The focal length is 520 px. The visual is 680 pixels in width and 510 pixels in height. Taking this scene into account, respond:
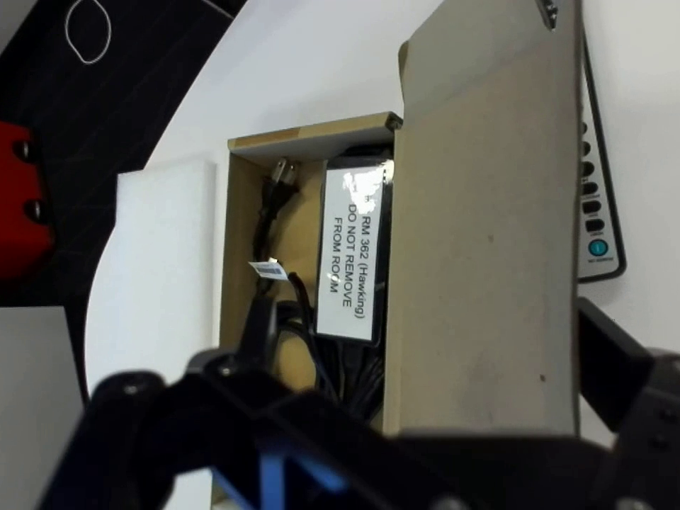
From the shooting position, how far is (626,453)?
8.3 cm

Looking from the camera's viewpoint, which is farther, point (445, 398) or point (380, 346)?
point (380, 346)

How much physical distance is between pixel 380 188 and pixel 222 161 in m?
0.166

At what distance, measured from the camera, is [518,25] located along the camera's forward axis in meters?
0.176

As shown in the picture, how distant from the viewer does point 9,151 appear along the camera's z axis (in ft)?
6.609

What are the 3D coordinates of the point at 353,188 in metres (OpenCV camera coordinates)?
(0.007, -0.038, 0.297)

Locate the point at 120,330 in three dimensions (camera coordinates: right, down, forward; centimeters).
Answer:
(-19.6, 6.7, 45.7)

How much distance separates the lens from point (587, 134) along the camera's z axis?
0.251m

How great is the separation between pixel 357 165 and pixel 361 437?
226 mm

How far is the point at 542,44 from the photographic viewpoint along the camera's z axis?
0.538ft

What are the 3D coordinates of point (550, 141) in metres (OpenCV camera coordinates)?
(0.063, -0.034, 0.158)

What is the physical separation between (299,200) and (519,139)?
201mm

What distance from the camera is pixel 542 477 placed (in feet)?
0.288

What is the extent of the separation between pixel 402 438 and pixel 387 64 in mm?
280

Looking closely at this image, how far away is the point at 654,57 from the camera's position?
0.252 m

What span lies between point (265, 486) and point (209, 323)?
31.1 cm

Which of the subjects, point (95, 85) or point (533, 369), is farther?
point (95, 85)

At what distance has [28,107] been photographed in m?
2.124

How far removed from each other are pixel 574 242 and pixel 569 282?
1.1cm

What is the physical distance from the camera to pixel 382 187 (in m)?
0.287

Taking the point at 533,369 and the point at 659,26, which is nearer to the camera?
the point at 533,369

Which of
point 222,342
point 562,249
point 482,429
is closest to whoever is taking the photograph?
point 562,249

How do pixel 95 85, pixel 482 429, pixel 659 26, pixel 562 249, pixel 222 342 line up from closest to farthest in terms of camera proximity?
pixel 562 249 < pixel 482 429 < pixel 659 26 < pixel 222 342 < pixel 95 85
